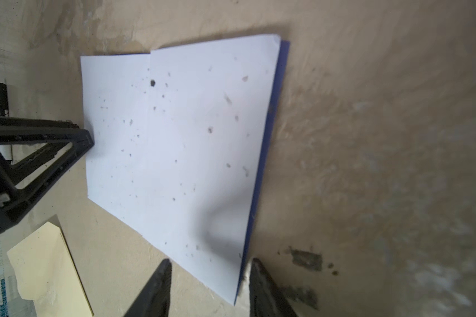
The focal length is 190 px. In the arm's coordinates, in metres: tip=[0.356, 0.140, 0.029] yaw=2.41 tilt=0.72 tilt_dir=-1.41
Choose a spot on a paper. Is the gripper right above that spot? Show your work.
Paper: pixel (49, 284)
Where the gripper would land: (226, 259)
Gap right in the image ≈ -0.311 m
Gap up in the image ≈ -0.130 m
Image right, in the arm's axes = (cos(yaw), sin(yaw)) = (cos(2.41), sin(2.41)) = (-0.744, 0.668)
Image up, in the arm's axes = (-sin(yaw), cos(yaw)) = (-0.668, -0.744)
Move = gap right × image right + gap up × image up = -0.311 × (-0.744, 0.668) + (-0.130) × (-0.668, -0.744) = (0.318, -0.111) m
Target = tip + move = (0.356, 0.140) + (0.318, -0.111) = (0.674, 0.029) m
Distance to move = √(0.318² + (-0.111)²) = 0.337 m
Lined up (within 0.02 m)? 0.337 ≥ 0.02, so no
